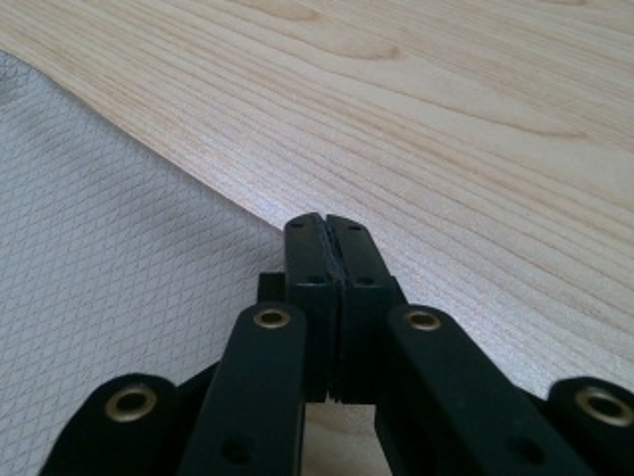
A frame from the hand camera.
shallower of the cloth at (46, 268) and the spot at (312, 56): The cloth at (46, 268)
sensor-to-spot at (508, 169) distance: 13.3 centimeters
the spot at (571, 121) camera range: 14.3 centimeters
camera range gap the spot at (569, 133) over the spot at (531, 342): 2.9 centimeters
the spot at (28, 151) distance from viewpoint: 12.6 centimeters
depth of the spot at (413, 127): 13.8 centimeters
